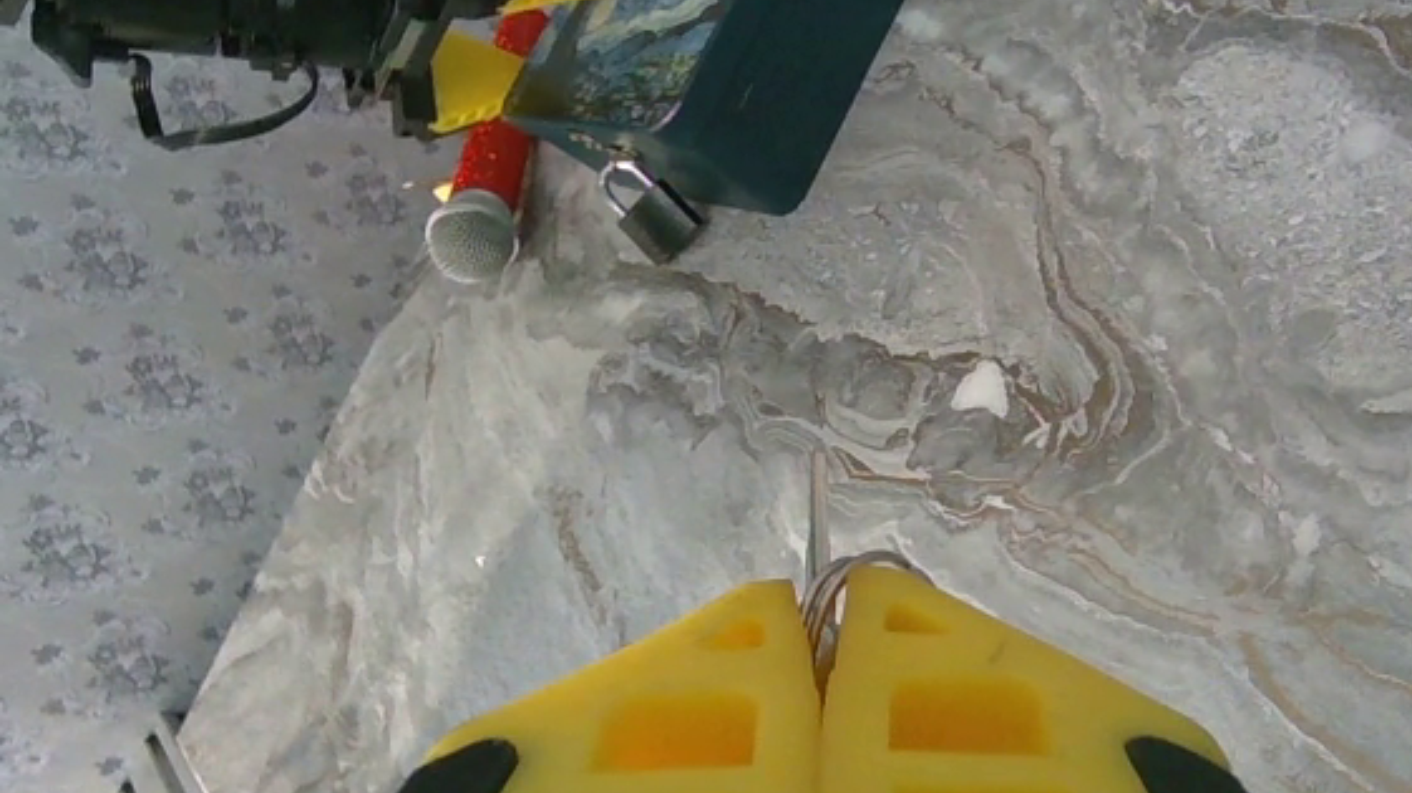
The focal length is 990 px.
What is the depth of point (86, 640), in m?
0.61
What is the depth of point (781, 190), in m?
0.41
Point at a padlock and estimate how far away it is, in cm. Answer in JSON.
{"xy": [663, 222], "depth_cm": 45.2}
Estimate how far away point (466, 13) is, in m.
0.39
